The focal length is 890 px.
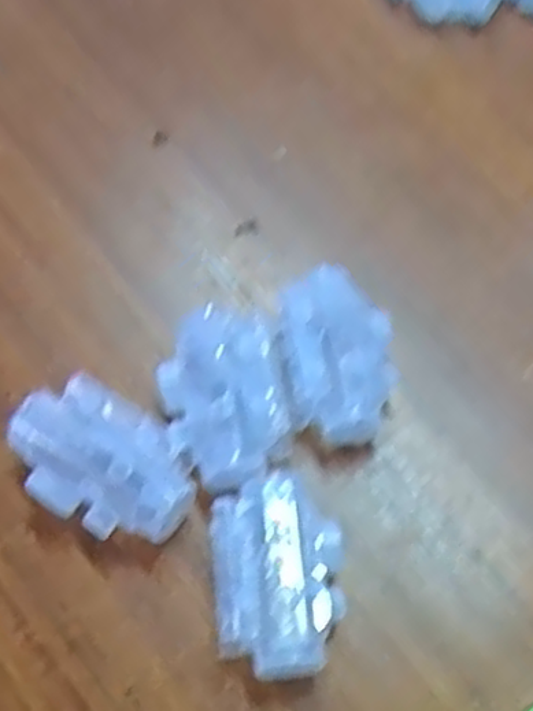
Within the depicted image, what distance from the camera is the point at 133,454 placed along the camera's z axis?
32.4 centimetres

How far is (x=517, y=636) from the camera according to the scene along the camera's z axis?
0.32 meters

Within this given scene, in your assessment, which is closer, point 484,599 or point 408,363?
point 484,599

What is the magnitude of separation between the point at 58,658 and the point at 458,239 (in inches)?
9.70

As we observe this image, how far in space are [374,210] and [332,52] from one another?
92mm

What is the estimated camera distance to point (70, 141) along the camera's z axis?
41.7 centimetres

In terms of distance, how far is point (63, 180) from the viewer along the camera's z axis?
0.41m

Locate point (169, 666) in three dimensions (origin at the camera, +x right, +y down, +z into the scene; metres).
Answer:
(-0.035, 0.112, 0.318)

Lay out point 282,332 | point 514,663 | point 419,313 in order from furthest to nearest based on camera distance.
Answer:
point 419,313 > point 282,332 > point 514,663

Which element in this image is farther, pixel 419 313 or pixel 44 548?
pixel 419 313

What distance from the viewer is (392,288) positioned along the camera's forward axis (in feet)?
1.30

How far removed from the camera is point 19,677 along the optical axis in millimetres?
315

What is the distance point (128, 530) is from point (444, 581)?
0.12 m

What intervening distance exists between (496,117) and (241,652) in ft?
0.93

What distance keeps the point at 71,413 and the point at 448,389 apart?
15.1cm

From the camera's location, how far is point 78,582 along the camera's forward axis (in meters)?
0.33

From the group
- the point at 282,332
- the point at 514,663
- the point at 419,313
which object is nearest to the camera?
the point at 514,663

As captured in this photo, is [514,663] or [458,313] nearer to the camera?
[514,663]

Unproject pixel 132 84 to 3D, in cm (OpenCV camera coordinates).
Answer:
(-6.1, -12.4, 43.2)

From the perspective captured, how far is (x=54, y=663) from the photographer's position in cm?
31.8

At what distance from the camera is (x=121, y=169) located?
0.42 metres

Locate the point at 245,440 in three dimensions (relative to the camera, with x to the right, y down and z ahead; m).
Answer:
(-0.007, 0.032, 0.329)

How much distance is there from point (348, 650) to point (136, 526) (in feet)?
0.29
